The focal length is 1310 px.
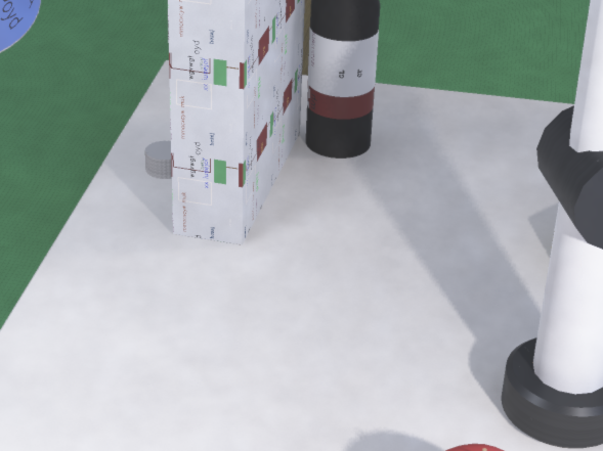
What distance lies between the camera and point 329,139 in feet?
3.834

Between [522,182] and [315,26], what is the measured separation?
229mm

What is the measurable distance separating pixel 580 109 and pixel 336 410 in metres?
0.269

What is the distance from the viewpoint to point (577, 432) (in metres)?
0.846

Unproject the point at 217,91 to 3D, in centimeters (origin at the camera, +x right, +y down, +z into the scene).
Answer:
(-6.3, -10.1, 98.3)

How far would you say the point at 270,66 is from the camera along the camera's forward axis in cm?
105.3

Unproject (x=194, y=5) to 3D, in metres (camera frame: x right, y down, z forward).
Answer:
(-0.078, -0.160, 0.950)

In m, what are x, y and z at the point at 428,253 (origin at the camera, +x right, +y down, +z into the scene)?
(0.102, 0.022, 1.051)

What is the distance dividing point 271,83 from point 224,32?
4.62 inches

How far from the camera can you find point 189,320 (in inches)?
37.99

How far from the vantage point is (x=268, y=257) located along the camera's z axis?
103.9cm

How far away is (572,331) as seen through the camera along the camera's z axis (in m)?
0.828

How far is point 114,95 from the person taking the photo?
2.857 metres

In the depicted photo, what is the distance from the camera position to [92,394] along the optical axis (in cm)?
89.1

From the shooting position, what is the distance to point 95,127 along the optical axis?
107.58 inches

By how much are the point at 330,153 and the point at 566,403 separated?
15.94 inches
